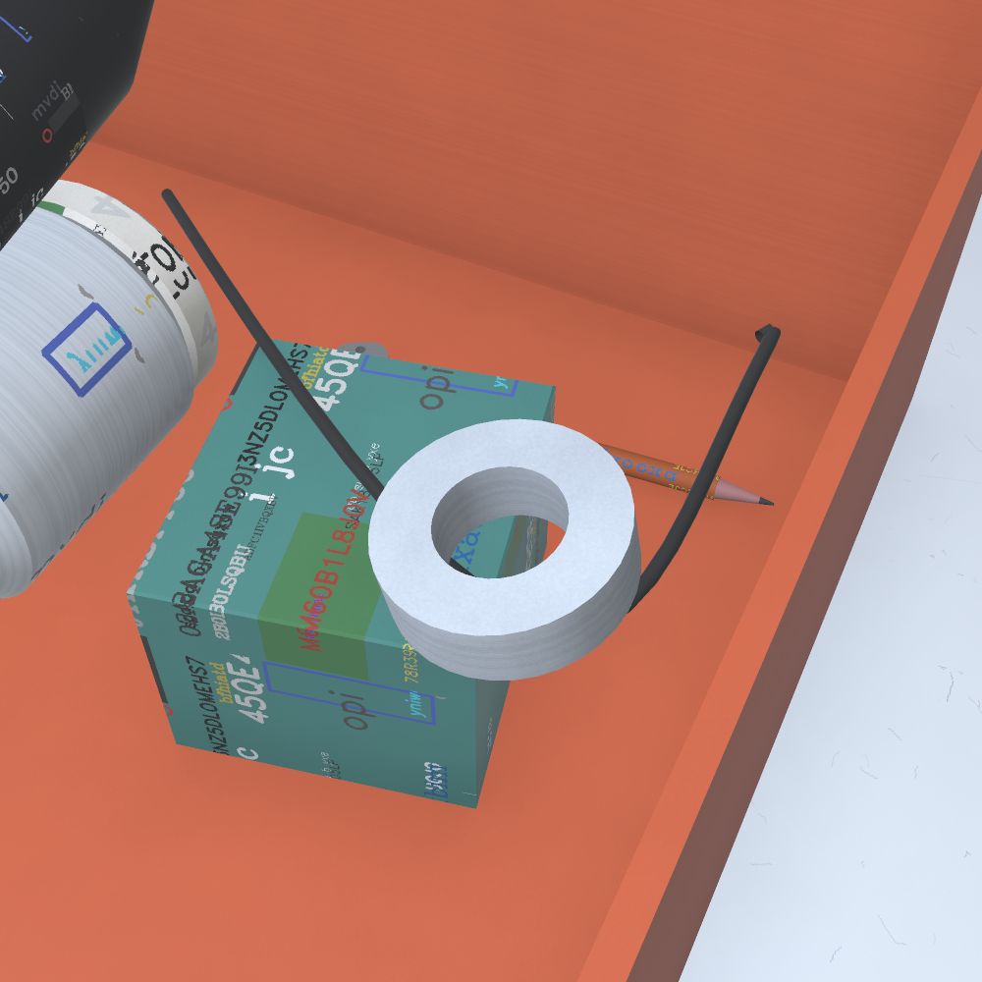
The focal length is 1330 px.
Input: Please tell me the depth of the box @ (301, 588) as seen from the camera. [mm]
Output: 345 mm
Input: Estimate how far from the lens the surface at (978, 572) is. [mm]
Output: 451 mm
Input: distance camera the surface at (837, 768)
[mm]
Output: 401 mm
Input: Camera-to-surface at (895, 849) range? [mm]
Output: 384 mm
Input: From the camera, how far is the surface at (110, 5)? [mm]
Output: 334 mm
